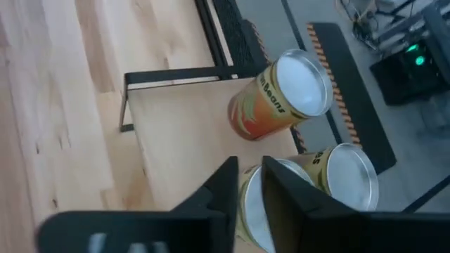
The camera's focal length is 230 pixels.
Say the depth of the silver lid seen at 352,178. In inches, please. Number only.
8.4
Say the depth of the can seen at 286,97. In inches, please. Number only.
7.8
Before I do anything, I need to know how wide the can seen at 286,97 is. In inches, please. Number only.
2.4
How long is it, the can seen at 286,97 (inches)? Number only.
4.5
